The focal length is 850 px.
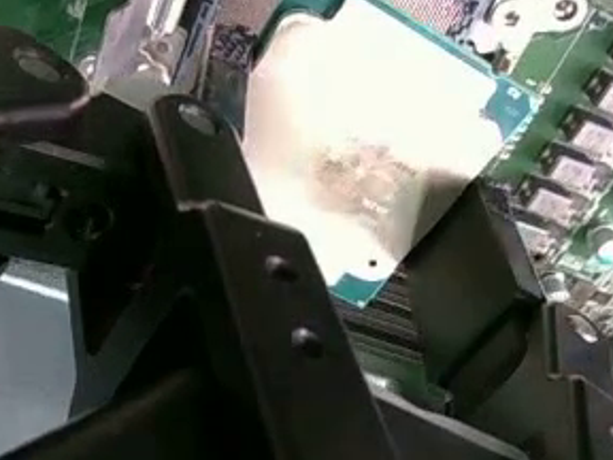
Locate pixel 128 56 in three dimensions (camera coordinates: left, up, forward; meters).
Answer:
(0.040, 0.039, 0.193)

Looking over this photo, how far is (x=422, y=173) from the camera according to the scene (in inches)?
6.05

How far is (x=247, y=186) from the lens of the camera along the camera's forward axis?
110 millimetres

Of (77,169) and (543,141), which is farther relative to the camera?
(543,141)

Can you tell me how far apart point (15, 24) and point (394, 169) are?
0.102m

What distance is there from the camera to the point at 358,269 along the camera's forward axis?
0.166 meters

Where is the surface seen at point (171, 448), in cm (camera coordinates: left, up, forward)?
(1.2, -1.9, 7.4)

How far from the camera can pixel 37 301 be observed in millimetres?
229

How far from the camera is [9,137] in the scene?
9.9cm

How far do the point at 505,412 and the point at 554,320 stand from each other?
0.060 ft

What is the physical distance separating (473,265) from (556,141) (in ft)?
0.268

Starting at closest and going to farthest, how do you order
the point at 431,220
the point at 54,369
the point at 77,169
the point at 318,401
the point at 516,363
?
the point at 318,401, the point at 77,169, the point at 516,363, the point at 431,220, the point at 54,369

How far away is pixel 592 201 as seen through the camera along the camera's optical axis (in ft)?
0.738

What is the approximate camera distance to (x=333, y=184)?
15.4 cm

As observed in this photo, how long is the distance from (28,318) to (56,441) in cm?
16.2

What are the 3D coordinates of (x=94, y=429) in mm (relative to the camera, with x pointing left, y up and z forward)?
(19, -17, 73)

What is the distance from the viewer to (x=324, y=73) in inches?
5.60

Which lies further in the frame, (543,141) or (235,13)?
(543,141)

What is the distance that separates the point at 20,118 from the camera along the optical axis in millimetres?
99

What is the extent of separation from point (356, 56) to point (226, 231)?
58 millimetres

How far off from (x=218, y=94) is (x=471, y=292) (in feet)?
0.176

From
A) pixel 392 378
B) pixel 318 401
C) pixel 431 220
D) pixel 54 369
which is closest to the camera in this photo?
pixel 318 401

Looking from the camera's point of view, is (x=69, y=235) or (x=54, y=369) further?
(x=54, y=369)
